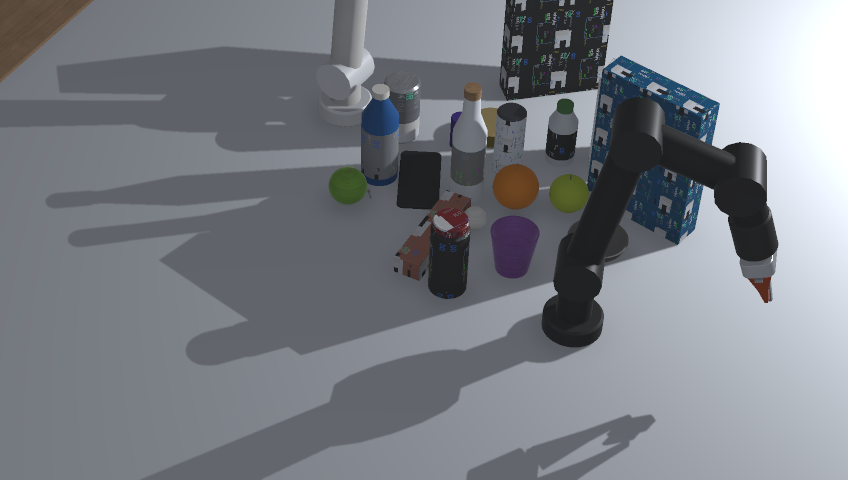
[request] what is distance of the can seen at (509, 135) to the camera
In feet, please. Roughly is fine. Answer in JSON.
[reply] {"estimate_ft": 9}
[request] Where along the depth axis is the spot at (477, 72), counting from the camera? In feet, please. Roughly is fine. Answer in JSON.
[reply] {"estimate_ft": 10}
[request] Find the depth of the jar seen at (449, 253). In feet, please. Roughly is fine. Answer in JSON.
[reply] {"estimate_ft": 8}
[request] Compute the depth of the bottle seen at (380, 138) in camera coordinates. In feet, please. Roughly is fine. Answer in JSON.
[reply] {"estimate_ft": 9}
